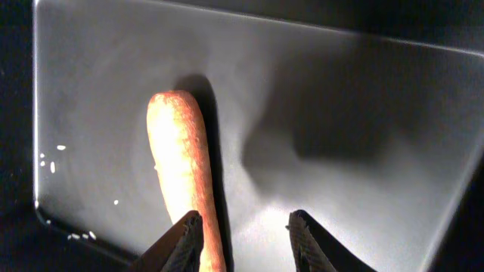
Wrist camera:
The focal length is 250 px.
* **gripper advance needed to reach the carrot at (178,166):** 2 cm
* **lateral gap from the fingertips to the tray at (341,90):** right: 4 cm
* **the carrot at (178,166) lateral side vs the fingertips:** left
